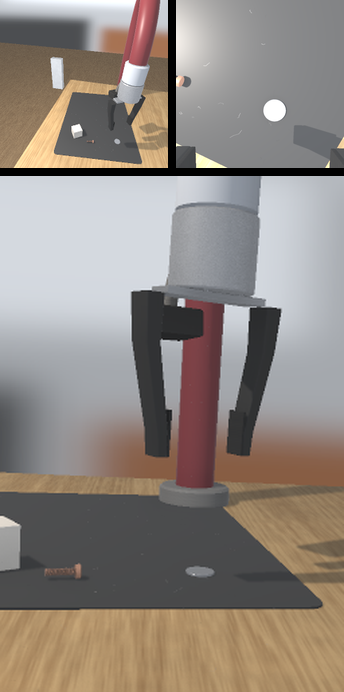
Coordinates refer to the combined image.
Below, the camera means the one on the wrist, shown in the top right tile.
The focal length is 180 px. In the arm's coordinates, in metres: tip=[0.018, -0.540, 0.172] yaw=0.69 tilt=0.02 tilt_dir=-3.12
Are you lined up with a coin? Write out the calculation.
Coin: pixel (274, 110)
Going straight down, the gripper lands at: (264, 113)
Offset right in the picture: about 0.010 m
Offset up in the picture: about 0.003 m
Picture right, in the arm's axes = (cos(yaw), sin(yaw)) = (cos(0.69), sin(0.69)) = (0.771, 0.637)
Picture up, in the arm's axes = (-sin(yaw), cos(yaw)) = (-0.637, 0.771)
Move = offset right * picture right + offset up * picture up = 0.010 * (0.771, 0.637) + 0.003 * (-0.637, 0.771) = (0.006, 0.009) m
Target = tip + move = (0.018, -0.540) + (0.006, 0.009) = (0.024, -0.531) m
Distance to move = sqrt(0.006^2 + 0.009^2) = 0.011 m
Lined up (within 0.02 m)? 0.011 < 0.02, so yes
